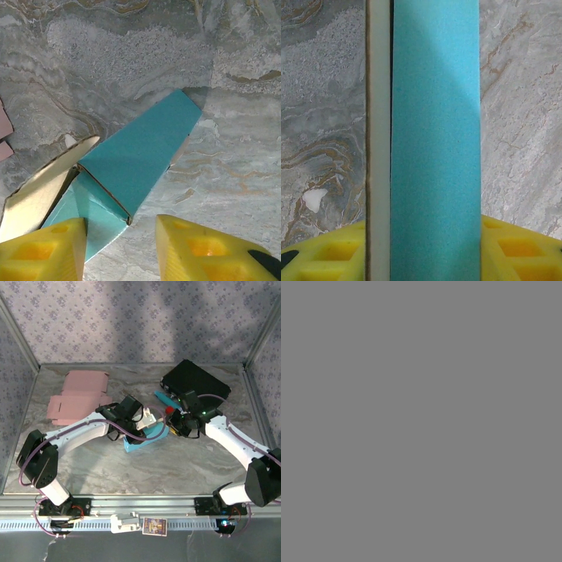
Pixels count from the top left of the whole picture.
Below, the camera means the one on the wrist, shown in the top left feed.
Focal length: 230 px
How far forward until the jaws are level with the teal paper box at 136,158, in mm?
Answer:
23mm
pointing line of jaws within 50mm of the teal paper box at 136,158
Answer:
Yes
